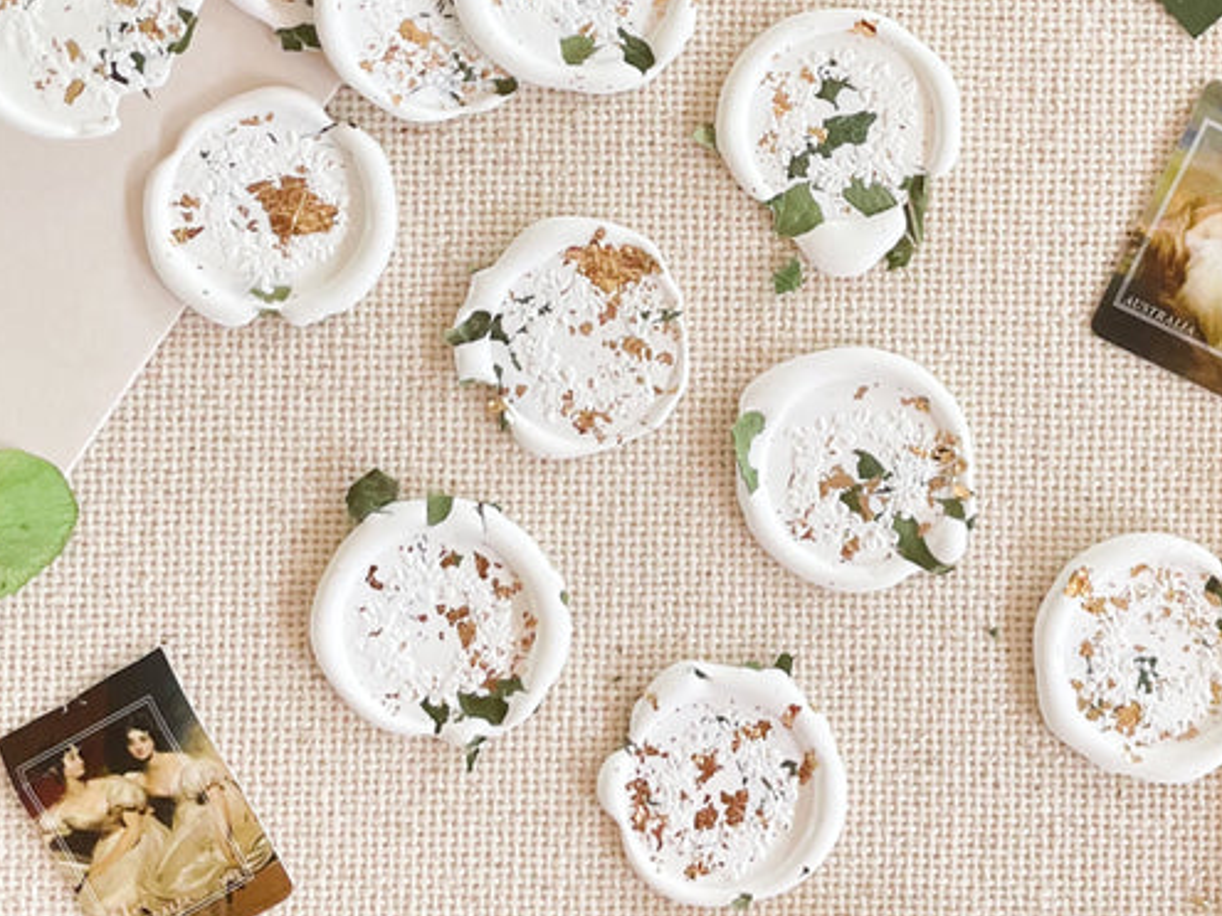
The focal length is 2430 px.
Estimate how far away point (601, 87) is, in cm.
29.0
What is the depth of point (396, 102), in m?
0.29
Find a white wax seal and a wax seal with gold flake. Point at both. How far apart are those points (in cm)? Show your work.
White wax seal: pixel (840, 134), depth ≈ 29.5 cm
Wax seal with gold flake: pixel (724, 786), depth ≈ 29.6 cm
Difference in the image plane ≈ 8.0 cm
Depth difference = 29.6 - 29.5 = 0.1 cm
Straight-line distance = √(difference in the image plane² + depth difference²) = √(8.0² + 0.1²) = 8.0 cm
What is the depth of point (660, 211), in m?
0.30
